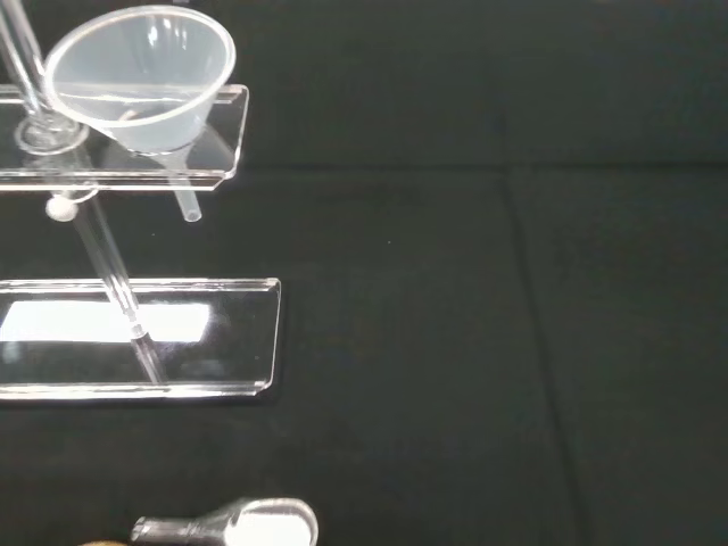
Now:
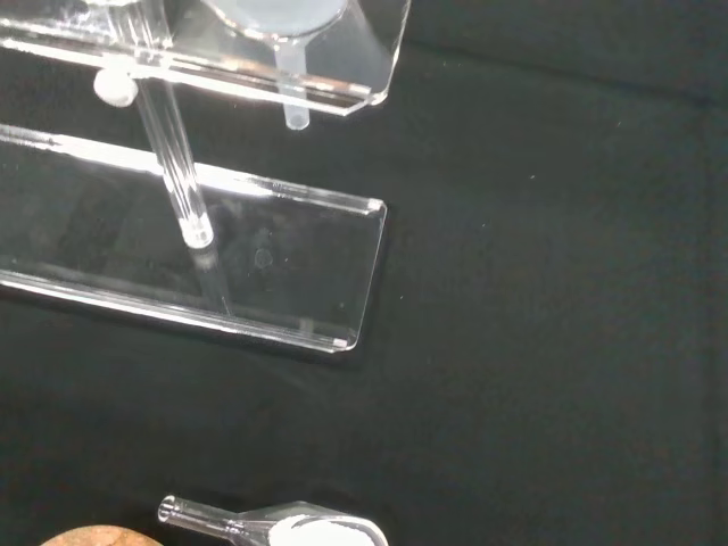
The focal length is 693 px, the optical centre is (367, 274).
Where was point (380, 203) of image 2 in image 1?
[275, 280]
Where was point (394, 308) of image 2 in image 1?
[298, 353]
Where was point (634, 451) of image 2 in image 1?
[494, 417]
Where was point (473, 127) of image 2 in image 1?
[340, 217]
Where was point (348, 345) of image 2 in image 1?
[265, 384]
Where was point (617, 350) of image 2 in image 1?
[470, 350]
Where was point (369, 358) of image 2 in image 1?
[284, 392]
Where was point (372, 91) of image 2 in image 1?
[225, 171]
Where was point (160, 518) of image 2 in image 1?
[133, 537]
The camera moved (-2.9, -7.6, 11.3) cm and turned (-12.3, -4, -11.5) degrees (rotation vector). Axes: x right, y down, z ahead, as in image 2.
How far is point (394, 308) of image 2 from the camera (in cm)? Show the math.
Same point in image 1: (298, 353)
Lens distortion: small
Corrected for the turn = (298, 353) rotated by (12.3, 4, 11.5) degrees = (347, 194)
Shift in y = 194 - 308 = -114 px
Pixels from centre = 194 - 274 = -80 px
Depth = (focal length * move down - pixels from centre * move ahead) / shift = (693 * (-7.6) - (-80) * 11.3) / (-114) = (-5266.8 - (-904)) / (-114) = -4362.8 / (-114) = 38.3 cm
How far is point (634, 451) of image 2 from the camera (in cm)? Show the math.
Same point in image 1: (494, 417)
Lens distortion: small
Corrected for the turn = (494, 417) rotated by (12.3, 4, 11.5) degrees = (525, 295)
Shift in y = 295 - 451 = -156 px
Pixels from centre = 295 - 274 = 21 px
Depth = (focal length * move down - pixels from centre * move ahead) / shift = (693 * (-7.6) - 21 * 11.3) / (-156) = (-5266.8 - 237.3) / (-156) = -5504.1 / (-156) = 35.3 cm
